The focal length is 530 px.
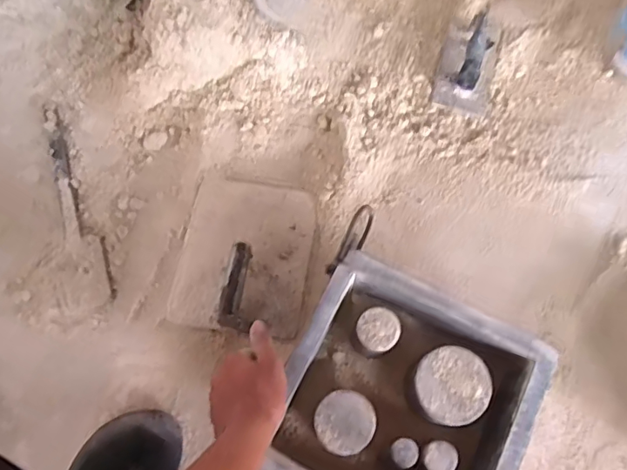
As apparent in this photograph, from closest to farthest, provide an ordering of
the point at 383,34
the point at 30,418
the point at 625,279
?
the point at 30,418
the point at 625,279
the point at 383,34

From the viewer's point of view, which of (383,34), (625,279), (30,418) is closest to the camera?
(30,418)

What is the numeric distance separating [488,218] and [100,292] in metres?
0.516

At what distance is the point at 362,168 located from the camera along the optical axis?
702mm

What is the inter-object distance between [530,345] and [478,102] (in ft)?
1.323

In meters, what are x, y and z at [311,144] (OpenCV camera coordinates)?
(-0.003, -0.128, 0.741)

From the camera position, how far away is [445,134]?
759 millimetres

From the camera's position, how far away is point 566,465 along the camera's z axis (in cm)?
61.0

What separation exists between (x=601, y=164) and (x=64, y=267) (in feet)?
2.435

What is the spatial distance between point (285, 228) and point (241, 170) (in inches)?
4.24

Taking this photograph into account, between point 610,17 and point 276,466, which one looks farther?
point 610,17

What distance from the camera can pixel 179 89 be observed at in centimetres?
74.8

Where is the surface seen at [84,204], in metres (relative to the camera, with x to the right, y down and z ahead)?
(-0.306, -0.041, 0.701)

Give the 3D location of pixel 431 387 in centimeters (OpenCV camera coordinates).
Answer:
(11.7, 15.1, 52.0)

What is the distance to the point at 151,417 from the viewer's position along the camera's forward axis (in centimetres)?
59.6

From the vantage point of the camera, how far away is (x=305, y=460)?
564 mm

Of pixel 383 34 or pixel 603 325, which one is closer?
pixel 603 325

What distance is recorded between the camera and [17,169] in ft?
2.403

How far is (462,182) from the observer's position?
729 mm

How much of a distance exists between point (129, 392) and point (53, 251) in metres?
0.207

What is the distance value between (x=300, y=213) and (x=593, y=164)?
422mm

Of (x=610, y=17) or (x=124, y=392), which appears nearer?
(x=124, y=392)

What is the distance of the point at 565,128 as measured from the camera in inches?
30.52
